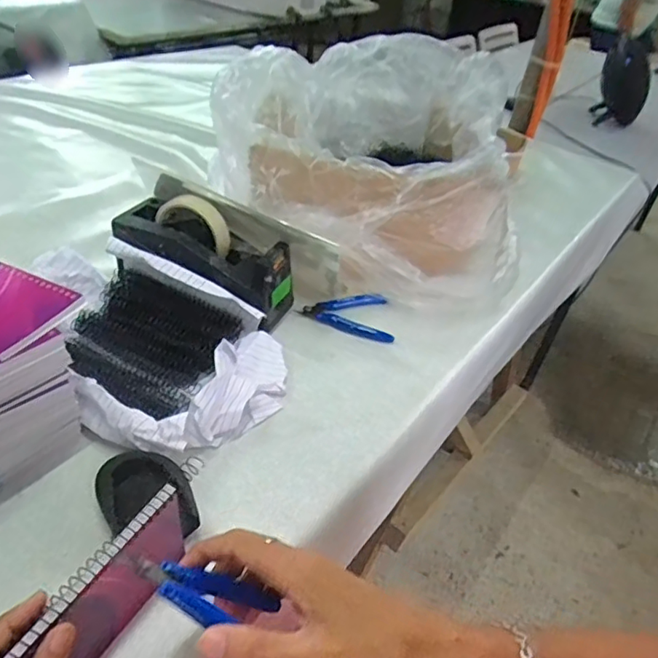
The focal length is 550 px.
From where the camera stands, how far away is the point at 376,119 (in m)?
0.811

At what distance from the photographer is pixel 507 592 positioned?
3.906ft

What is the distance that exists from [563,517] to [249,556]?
4.031ft

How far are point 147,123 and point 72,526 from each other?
0.840 meters

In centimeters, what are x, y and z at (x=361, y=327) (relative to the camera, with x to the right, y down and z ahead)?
(3.8, -0.1, 63.2)

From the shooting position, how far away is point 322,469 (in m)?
0.484

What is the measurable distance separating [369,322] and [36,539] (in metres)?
0.391

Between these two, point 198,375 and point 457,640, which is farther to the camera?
point 198,375

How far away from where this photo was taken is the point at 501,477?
1408mm

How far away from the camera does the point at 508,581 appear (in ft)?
3.966

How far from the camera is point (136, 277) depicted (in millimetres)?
625

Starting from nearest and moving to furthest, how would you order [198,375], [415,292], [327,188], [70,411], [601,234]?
1. [70,411]
2. [198,375]
3. [327,188]
4. [415,292]
5. [601,234]

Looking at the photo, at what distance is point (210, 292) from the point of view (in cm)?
58.4

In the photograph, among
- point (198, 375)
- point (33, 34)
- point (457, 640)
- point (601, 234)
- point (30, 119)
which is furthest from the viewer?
point (33, 34)

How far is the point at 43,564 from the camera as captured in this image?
397mm

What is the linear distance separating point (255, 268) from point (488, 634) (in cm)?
40.0

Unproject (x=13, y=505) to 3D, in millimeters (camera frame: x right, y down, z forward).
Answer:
(-251, 141, 434)

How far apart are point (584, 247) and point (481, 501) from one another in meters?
0.720

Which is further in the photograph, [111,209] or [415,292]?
[111,209]

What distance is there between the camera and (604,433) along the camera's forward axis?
162.5 centimetres

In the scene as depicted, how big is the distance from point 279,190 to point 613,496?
1.224 meters

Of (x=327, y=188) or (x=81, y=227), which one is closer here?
(x=327, y=188)

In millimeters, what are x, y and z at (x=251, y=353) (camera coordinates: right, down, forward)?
(-79, 25, 555)
